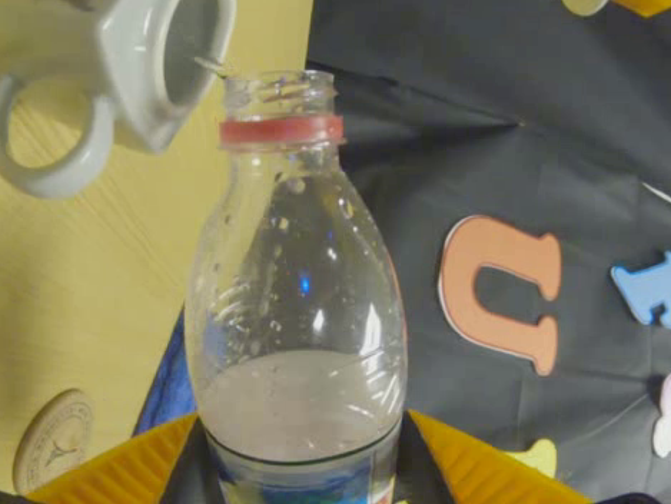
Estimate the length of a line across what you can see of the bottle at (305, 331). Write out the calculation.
Actual size ≈ 5.3 cm
Edge pixels: (189, 342), (406, 323)
Apparent size = √((406 - 189)² + (342 - 323)²) = 218 px
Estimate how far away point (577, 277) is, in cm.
76.9
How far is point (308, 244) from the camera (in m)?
0.104
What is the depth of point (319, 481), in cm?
10.8
